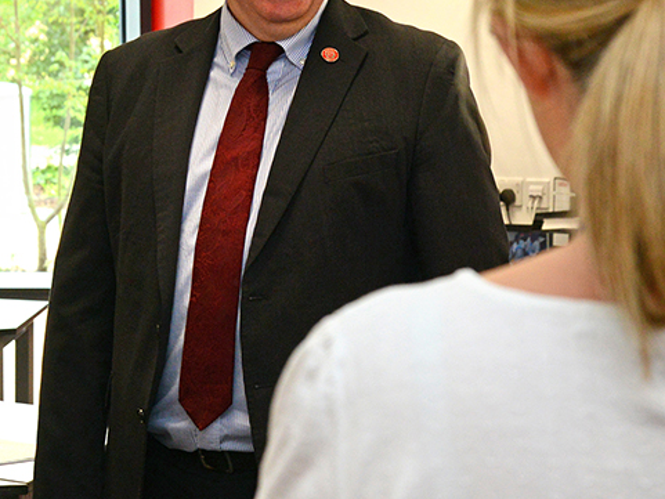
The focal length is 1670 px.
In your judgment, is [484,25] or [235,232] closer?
[484,25]

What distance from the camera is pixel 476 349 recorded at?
0.85 m

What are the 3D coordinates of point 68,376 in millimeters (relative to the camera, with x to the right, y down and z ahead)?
(-382, 184, 2408)

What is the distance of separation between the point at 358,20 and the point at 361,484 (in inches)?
63.3

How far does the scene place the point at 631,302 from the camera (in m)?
0.84

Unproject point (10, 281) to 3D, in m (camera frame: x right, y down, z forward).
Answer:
(-1.28, 0.13, 6.60)

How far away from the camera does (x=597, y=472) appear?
0.84m

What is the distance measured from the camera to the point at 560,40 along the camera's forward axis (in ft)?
2.96

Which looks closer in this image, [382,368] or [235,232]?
[382,368]

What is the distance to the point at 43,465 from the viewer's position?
7.85 ft

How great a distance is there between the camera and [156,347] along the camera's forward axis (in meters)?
2.27

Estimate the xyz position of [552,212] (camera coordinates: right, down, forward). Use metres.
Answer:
(0.78, -0.13, 5.96)

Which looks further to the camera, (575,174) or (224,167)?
(224,167)

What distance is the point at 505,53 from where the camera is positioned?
942 mm

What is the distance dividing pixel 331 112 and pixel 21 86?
4.52 metres

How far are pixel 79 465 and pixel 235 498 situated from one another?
10.2 inches

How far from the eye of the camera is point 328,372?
87 cm

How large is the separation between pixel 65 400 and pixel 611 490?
5.40 feet

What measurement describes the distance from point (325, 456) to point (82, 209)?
162 cm

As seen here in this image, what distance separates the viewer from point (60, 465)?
237cm

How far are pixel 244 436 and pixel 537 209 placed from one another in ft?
12.8
